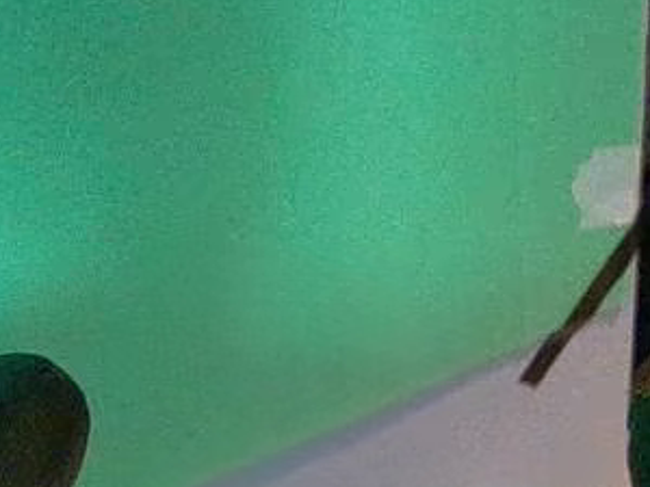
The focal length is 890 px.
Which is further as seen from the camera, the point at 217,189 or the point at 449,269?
the point at 449,269

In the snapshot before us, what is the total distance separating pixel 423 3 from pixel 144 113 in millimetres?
125

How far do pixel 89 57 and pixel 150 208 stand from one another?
6.2cm

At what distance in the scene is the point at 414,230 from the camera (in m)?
0.413

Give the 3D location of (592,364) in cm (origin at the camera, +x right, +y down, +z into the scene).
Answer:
(15.4, 7.1, 51.3)

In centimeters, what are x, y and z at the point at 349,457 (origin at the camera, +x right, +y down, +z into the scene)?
(1.3, 11.2, 45.5)

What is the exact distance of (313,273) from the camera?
396 millimetres

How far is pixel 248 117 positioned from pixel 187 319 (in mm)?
88

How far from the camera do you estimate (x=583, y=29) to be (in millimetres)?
418

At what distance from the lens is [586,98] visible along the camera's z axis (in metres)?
0.432

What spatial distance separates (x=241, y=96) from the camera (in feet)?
1.149

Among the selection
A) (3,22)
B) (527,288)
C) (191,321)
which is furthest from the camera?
(527,288)

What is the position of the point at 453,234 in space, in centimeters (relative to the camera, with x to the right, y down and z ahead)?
(6.1, -0.3, 42.5)

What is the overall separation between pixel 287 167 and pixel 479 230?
0.112 meters

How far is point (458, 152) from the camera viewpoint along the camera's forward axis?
40.8 cm

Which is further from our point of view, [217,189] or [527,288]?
[527,288]

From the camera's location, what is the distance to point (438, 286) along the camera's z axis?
434mm

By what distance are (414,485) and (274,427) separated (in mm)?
110

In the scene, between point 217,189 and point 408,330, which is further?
point 408,330

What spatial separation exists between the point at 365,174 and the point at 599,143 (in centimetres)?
13.2

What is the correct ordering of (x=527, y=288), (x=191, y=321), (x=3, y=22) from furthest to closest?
(x=527, y=288), (x=191, y=321), (x=3, y=22)

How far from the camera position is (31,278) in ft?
1.096

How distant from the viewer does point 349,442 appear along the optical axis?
0.451 meters
